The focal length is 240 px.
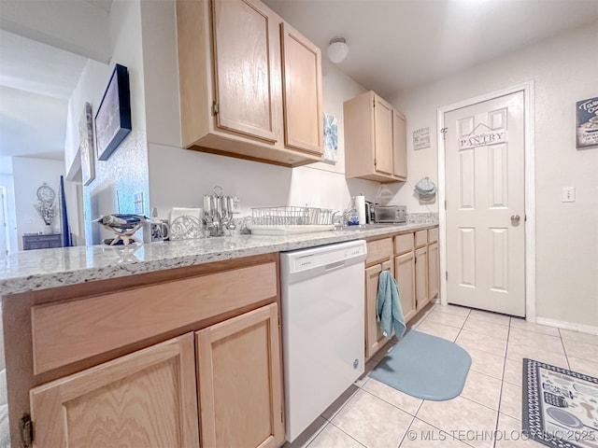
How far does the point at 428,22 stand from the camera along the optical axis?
1.75 m

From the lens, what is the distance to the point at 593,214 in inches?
72.7

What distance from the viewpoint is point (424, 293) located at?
2.24 metres

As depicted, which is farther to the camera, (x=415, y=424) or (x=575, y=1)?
(x=575, y=1)

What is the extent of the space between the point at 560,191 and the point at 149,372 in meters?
2.94

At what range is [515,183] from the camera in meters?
2.16

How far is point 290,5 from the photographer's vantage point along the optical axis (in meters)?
1.58

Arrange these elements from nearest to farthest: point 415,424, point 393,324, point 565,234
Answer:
point 415,424, point 393,324, point 565,234

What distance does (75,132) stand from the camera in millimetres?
2809

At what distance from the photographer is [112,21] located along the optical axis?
1.52 metres

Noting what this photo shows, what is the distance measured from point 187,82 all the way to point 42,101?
322 centimetres

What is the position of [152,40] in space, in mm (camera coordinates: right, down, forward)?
(-740, -929, 1209)

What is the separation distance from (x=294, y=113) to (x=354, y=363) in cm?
149

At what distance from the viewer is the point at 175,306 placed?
660 millimetres

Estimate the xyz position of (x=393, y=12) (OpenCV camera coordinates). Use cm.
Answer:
(66, -147, 166)

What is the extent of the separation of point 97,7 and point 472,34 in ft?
8.78

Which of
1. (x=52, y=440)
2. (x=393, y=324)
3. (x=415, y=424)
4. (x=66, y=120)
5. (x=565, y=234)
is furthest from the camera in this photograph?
(x=66, y=120)

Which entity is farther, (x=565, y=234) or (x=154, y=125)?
(x=565, y=234)

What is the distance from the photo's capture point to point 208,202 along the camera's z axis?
1.35 meters

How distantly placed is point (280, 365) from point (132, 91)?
1.56m

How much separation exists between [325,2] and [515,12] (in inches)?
53.8

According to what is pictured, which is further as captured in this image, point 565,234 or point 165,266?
point 565,234

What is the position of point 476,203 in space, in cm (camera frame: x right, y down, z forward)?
(175, -21, 235)
